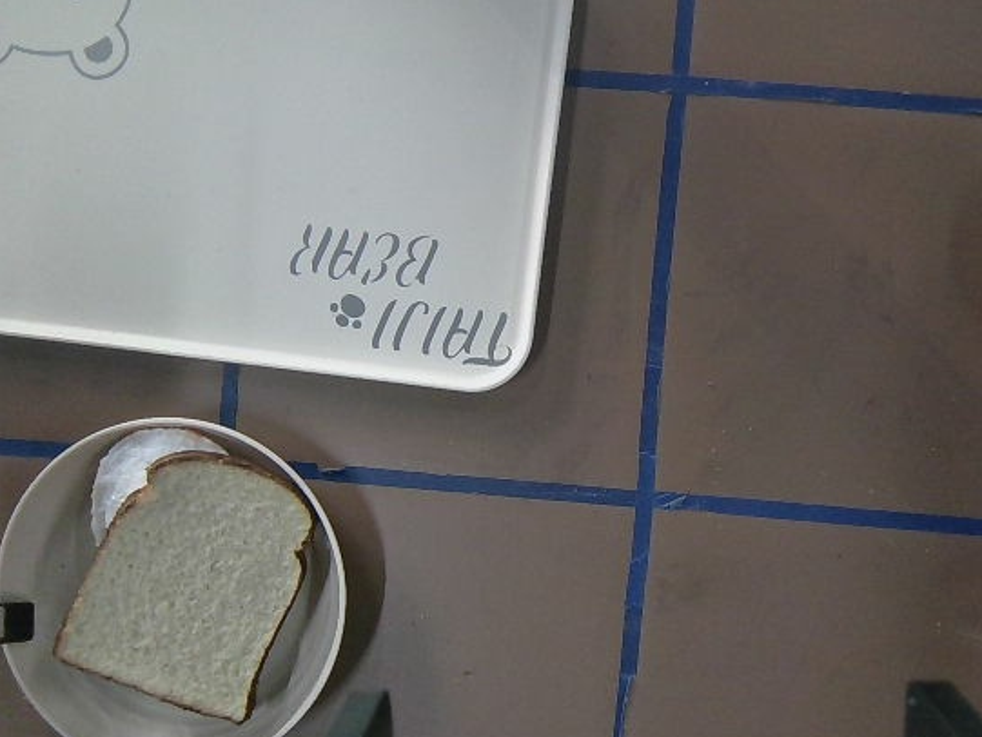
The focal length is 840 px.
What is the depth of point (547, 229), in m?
0.482
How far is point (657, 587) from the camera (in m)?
0.481
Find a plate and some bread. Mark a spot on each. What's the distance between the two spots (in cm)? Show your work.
Plate: at (135, 732), depth ≈ 47.8 cm
Bread: at (187, 590), depth ≈ 46.4 cm
Difference in the image plane ≈ 9.2 cm
Depth difference = 47.8 - 46.4 = 1.4 cm
Total distance = √(difference in the image plane² + depth difference²) = √(9.2² + 1.4²) = 9.3 cm
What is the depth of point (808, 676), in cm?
48.0
